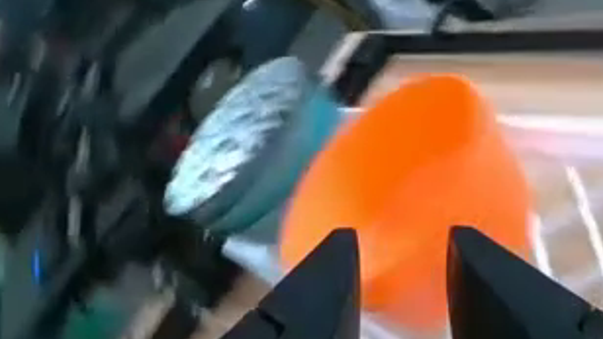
Can you estimate how far pixel (564, 100) is from pixel (568, 93)? (Unit: meters) Round it. Leave out the unit.
0.01
How far does pixel (600, 318) lie from the point of view of this shot? (Unit: meters) Round it. Leave out the unit.
0.07
distance camera pixel (398, 167)
(Unit: meters) Round it. Leave out the unit.
0.34
I want the one farther from the camera, pixel (331, 290) or pixel (255, 138).
pixel (255, 138)
What's the z-distance of pixel (459, 326) from the camera? (Unit: meters) Round it. Leave out the unit.
0.09
Where along the depth axis is pixel (564, 100), counting from the camera? (Unit: meters) Round it. Leave out the unit.
0.55
How far does the camera sit from pixel (568, 93)? (Unit: meters) Round it. Leave out the unit.
0.55
